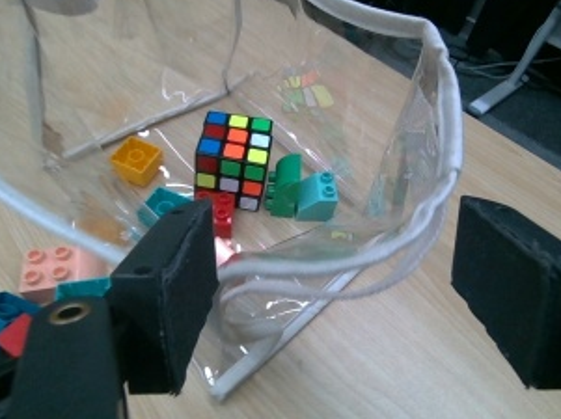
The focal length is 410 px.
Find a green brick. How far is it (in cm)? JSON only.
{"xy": [286, 185], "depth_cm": 32.1}
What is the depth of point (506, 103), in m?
1.774
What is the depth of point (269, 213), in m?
0.350
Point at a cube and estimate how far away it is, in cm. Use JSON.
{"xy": [233, 159], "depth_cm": 30.6}
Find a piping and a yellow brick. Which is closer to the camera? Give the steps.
Piping: at (442, 94), depth ≈ 17.4 cm
Yellow brick: at (136, 159), depth ≈ 34.3 cm
Comparison: 17.4 < 34.3
Closer to the camera: piping
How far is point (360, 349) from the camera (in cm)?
28.6
